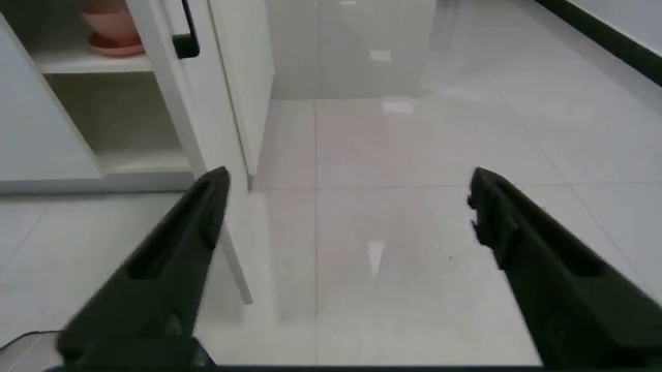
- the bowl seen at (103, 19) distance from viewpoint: 693 mm
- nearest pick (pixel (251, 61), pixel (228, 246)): Pixel (228, 246)
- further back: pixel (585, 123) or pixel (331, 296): Pixel (585, 123)
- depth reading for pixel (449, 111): 1271 mm
